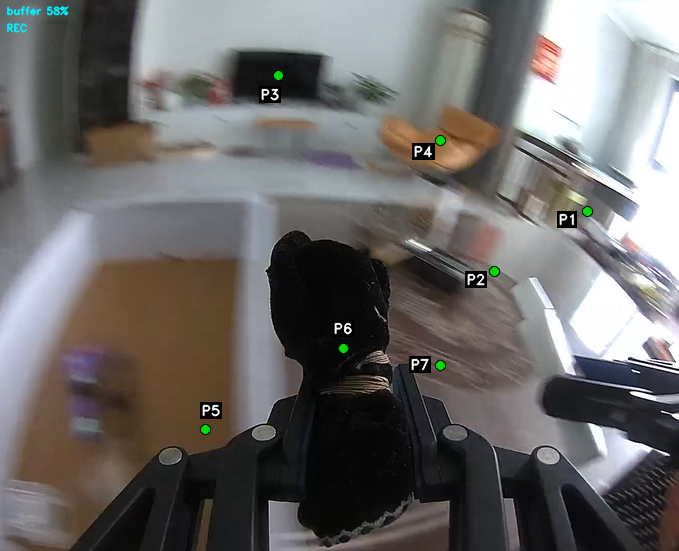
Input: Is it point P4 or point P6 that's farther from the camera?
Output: point P4
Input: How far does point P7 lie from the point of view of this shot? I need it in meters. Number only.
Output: 0.4
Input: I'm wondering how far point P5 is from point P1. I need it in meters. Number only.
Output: 3.1
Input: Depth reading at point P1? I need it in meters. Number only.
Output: 2.1
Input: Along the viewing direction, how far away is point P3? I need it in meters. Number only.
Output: 2.4
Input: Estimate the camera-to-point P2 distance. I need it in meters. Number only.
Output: 0.6
